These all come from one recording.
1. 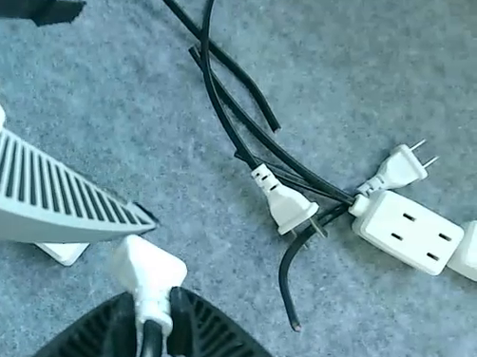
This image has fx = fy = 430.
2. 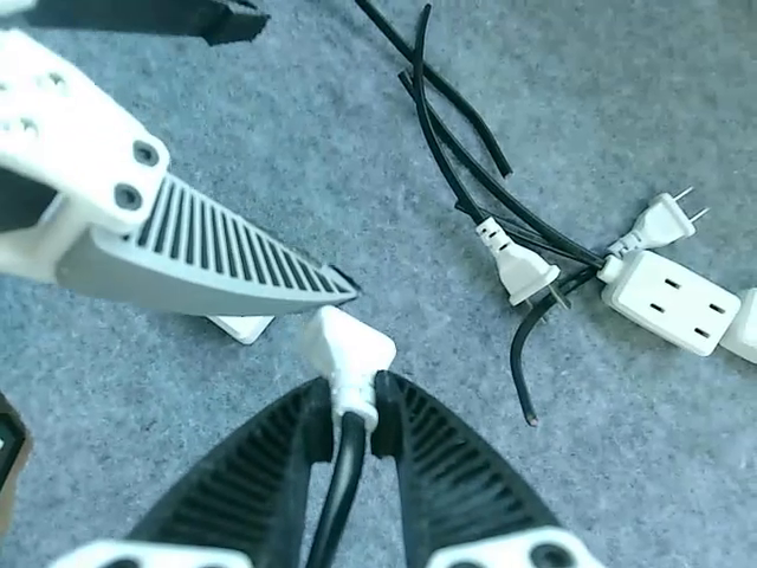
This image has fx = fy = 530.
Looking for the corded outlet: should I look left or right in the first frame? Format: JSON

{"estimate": "right"}

